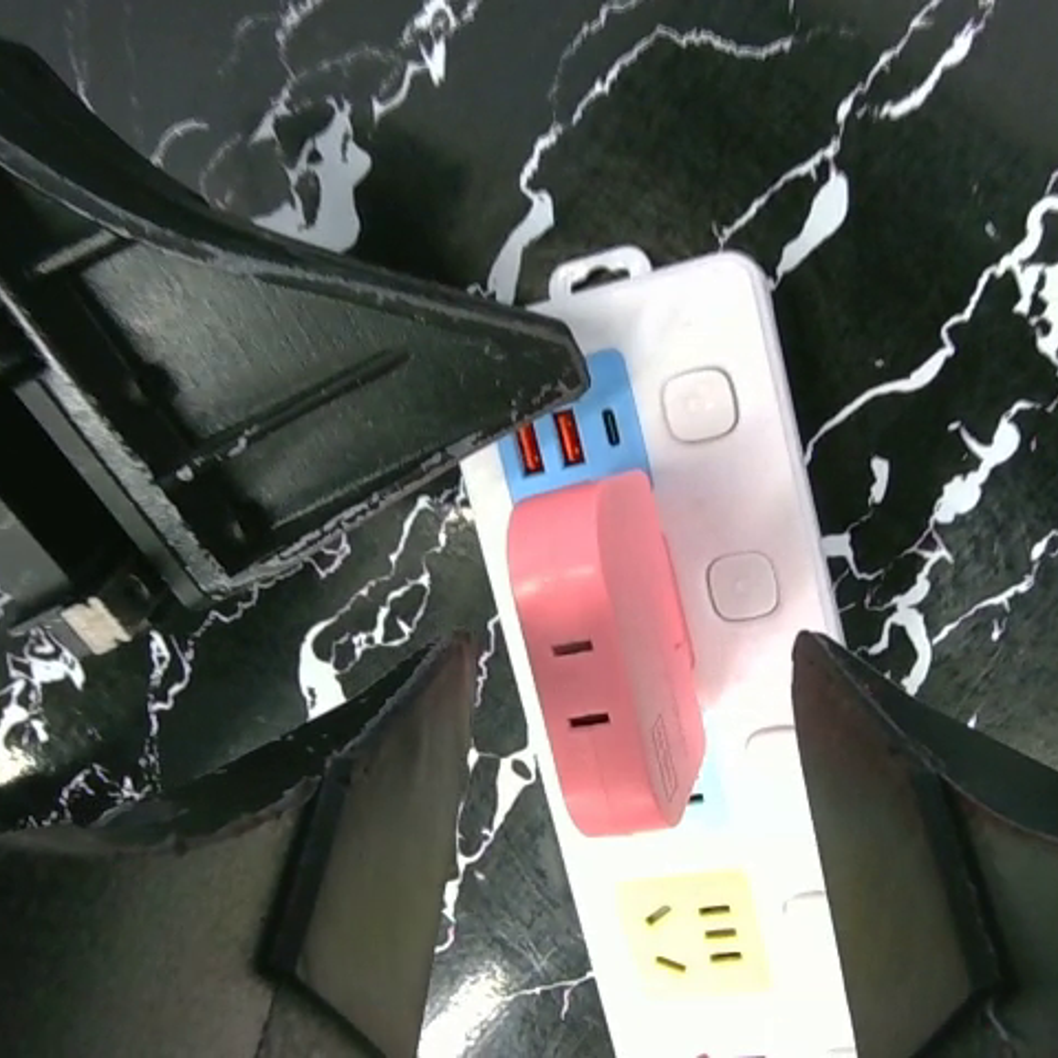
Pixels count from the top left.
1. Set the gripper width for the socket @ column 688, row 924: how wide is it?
33 millimetres
